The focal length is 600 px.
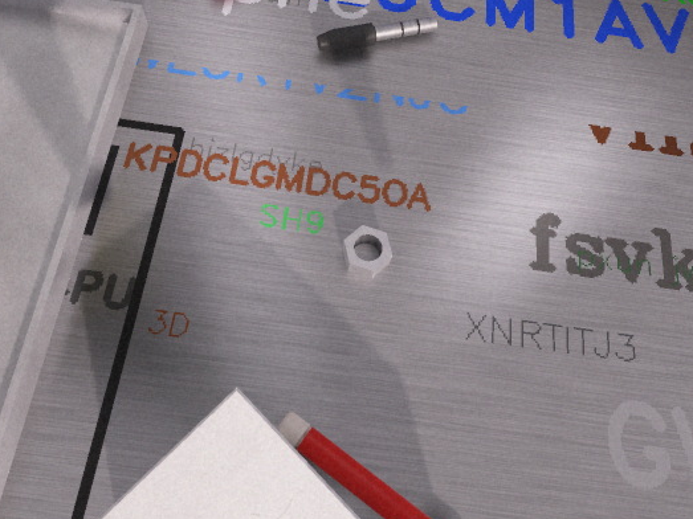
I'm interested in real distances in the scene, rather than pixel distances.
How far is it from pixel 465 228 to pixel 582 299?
0.051m

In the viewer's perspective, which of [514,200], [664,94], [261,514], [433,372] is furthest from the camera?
[664,94]

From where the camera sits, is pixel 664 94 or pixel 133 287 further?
pixel 664 94

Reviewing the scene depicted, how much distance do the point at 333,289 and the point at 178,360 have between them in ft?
0.195

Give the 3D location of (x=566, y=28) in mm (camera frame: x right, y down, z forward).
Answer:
(102, -107, 274)

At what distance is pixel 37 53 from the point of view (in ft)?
0.794

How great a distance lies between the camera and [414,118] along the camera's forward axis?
25.0 cm

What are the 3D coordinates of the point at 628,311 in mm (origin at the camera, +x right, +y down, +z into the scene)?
(106, 20, 227)

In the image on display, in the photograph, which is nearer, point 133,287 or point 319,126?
point 133,287

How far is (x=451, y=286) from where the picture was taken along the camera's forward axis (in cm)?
22.4

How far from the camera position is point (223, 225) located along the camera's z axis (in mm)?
225

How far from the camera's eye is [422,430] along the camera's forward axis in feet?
0.673

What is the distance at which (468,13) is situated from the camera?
0.895ft

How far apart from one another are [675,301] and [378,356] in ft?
0.383

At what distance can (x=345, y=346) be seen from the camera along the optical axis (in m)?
0.213

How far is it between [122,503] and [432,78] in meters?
0.199

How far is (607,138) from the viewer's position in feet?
0.834
